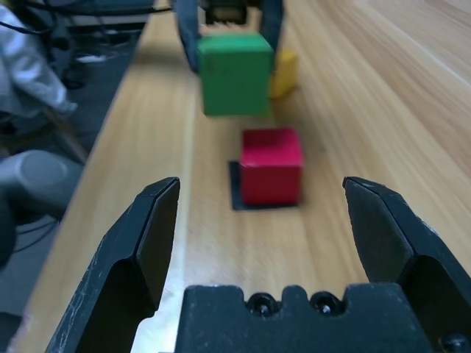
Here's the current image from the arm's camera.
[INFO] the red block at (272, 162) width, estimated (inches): 1.5
